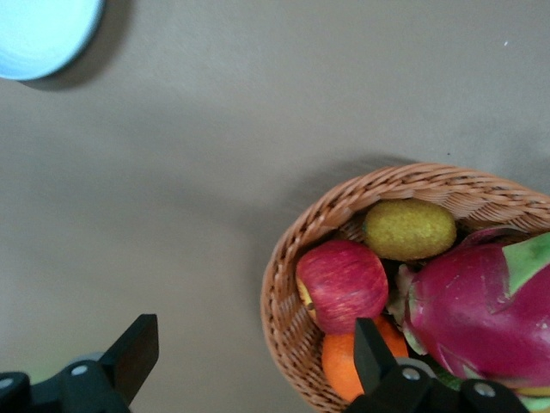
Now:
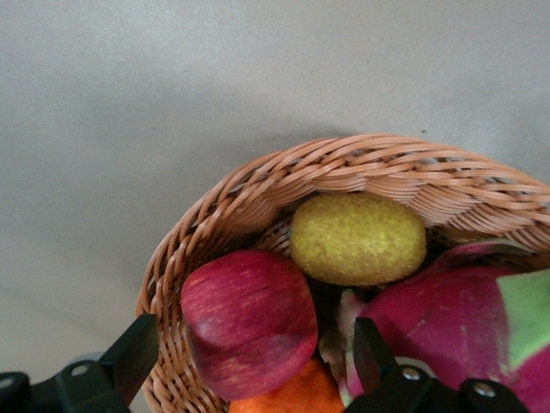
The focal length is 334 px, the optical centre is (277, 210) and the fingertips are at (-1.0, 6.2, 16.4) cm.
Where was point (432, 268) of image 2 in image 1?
[461, 246]
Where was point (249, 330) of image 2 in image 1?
[350, 286]
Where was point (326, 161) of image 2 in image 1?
[390, 181]
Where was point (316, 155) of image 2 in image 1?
[384, 178]
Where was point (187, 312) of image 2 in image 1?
[310, 278]
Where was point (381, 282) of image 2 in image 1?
[428, 256]
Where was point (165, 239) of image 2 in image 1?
[285, 236]
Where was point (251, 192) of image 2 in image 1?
[344, 203]
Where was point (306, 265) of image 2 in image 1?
[379, 247]
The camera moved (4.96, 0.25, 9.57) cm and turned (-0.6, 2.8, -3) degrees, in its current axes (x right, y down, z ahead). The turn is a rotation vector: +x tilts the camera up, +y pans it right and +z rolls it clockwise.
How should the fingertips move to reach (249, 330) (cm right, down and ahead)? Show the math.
In image 1: (350, 286)
Lens distortion: small
With the camera's turn undone = (350, 286) rotated by (0.6, -2.8, 3) degrees = (329, 285)
Disparity in x = 329 − 249 = 80 px
Pixels from centre = 329 − 277 = 52 px
Depth = (focal length × move right − pixels from centre × move ahead) / disparity = (334 × 4.96 − 52 × 9.57) / 80 = (1656.64 − 497.64) / 80 = 1159 / 80 = 14.5 cm
Right of the camera = (x − centre x) × depth / focal length = (249 − 277) × 14.5 / 334 = -1.2 cm
Down from the camera = (y − centre y) × depth / focal length = (330 − 210) × 14.5 / 334 = 5.2 cm
From the fingertips = (right, down, depth) − fingertips = (-1.2, 5.2, 14.5) − (-1.0, 6.2, 16.4) = (-0.2, -1.0, -1.9) cm
Between the fingers? maybe
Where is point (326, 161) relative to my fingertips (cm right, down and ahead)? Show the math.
In image 1: (390, 181)
Lens distortion: small
With the camera's turn undone = (390, 181) rotated by (0.6, -2.8, 3) degrees = (374, 183)
Disparity in x = 374 − 326 = 48 px
Pixels from centre = 374 − 277 = 97 px
Depth = (focal length × move right − pixels from centre × move ahead) / disparity = (334 × 4.96 − 97 × 9.57) / 48 = (1656.64 − 928.29) / 48 = 728.35 / 48 = 15.2 cm
Right of the camera = (x − centre x) × depth / focal length = (326 − 277) × 15.2 / 334 = 2.2 cm
Down from the camera = (y − centre y) × depth / focal length = (161 − 210) × 15.2 / 334 = -2.2 cm
From the fingertips = (right, down, depth) − fingertips = (2.2, -2.2, 15.2) − (-1.0, 6.2, 16.4) = (3.2, -8.4, -1.2) cm
Between the fingers? no
